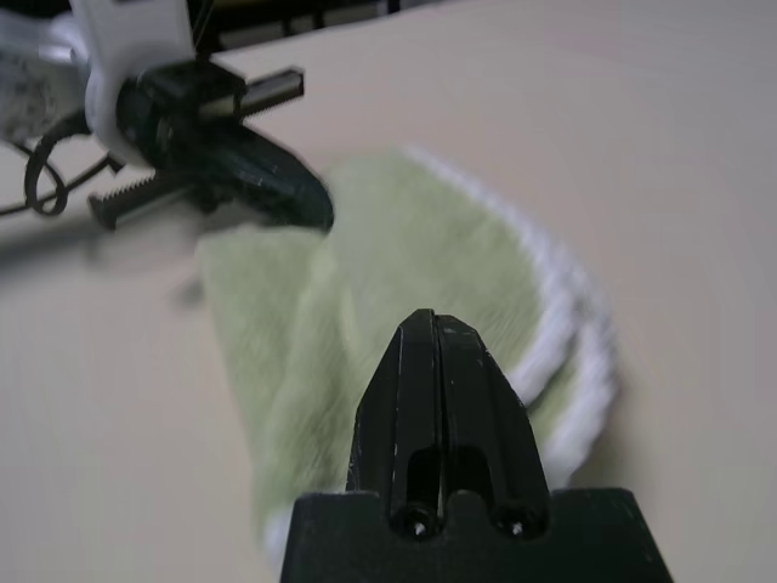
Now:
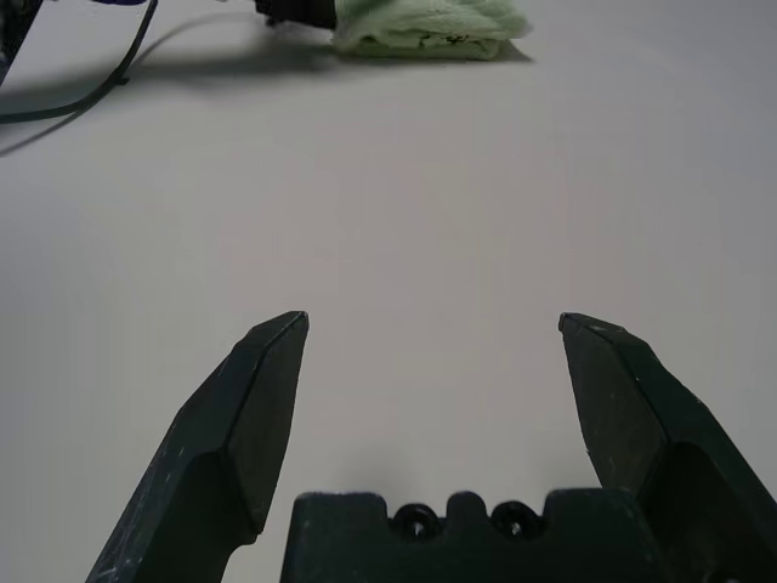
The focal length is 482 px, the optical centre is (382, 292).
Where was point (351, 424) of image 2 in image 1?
out of view
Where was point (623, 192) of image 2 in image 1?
[589, 219]
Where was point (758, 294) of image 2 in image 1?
out of view
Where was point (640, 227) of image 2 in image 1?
[619, 258]
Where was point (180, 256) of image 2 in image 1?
[73, 436]
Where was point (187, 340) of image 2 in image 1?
[80, 564]
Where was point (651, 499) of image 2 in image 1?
on the gripper
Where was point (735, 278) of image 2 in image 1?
[747, 297]
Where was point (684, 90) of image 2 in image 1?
[624, 86]
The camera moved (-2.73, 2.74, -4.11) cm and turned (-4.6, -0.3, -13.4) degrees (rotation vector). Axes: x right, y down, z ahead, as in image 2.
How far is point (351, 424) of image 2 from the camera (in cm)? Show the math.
In image 1: out of view, so can't triangulate
Estimated depth ≈ 16.9 cm
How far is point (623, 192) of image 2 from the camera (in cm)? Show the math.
In image 1: (589, 219)
Lens distortion: small
Without the rotation = (589, 219) rotated by (4.6, 0.3, 13.4) degrees = (610, 230)
Disparity in y = 230 - 192 = 38 px
Pixels from centre = 230 - 292 = -62 px
Depth = (focal length × move down - pixels from centre × move ahead) / disparity = (482 × 2.74 - (-62) × (-4.11)) / 38 = (1320.68 - 254.82) / 38 = 1065.86 / 38 = 28.0 cm
